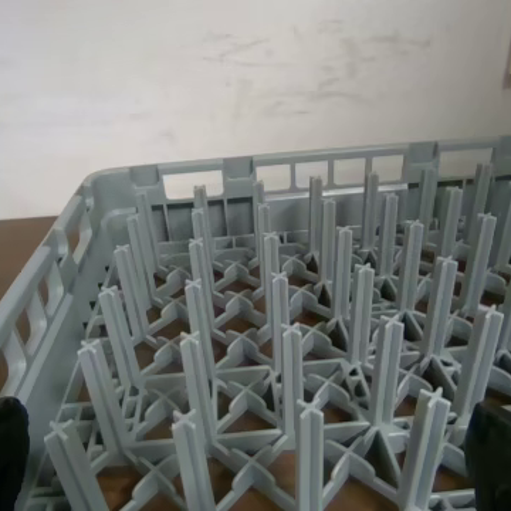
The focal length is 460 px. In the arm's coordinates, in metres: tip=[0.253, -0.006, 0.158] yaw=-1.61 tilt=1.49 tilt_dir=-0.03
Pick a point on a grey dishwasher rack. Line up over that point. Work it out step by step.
Grey dishwasher rack: pixel (364, 312)
Going straight down, the gripper lands: below the image
Error right in the image ≈ 0.071 m
Error up in the image ≈ 0.185 m
Image right, in the arm's axes = (cos(yaw), sin(yaw)) = (cos(-1.61), sin(-1.61)) = (-0.039, -0.999)
Image up, in the arm's axes = (-sin(yaw), cos(yaw)) = (0.999, -0.039)
Move = error right · image right + error up · image up = 0.071 · (-0.039, -0.999) + 0.185 · (0.999, -0.039) = (0.182, -0.078) m
Goal = tip + move = (0.253, -0.006) + (0.182, -0.078) = (0.435, -0.084) m
Length of the move = √(0.182² + (-0.078)²) = 0.198 m
Already lined up (within 0.02 m)? 0.198 ≥ 0.02, so no
